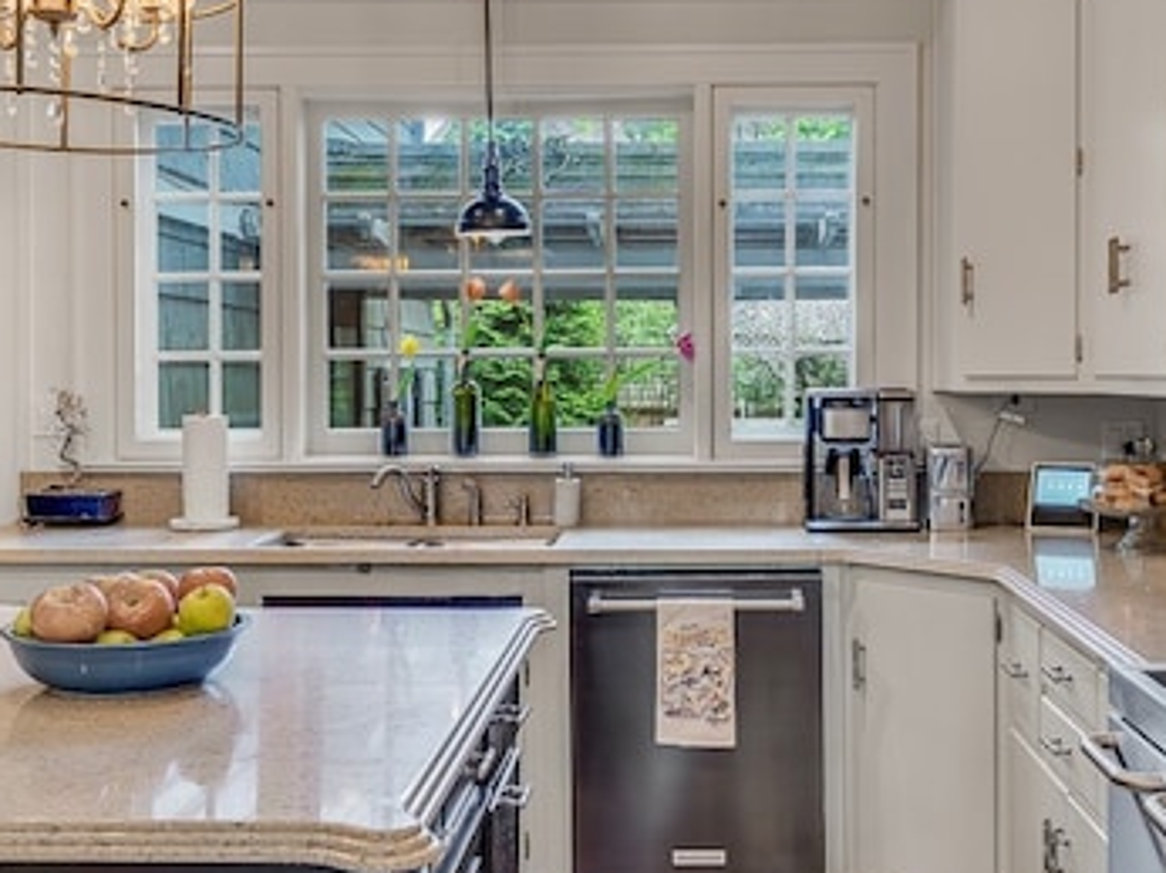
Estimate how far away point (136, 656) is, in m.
1.83
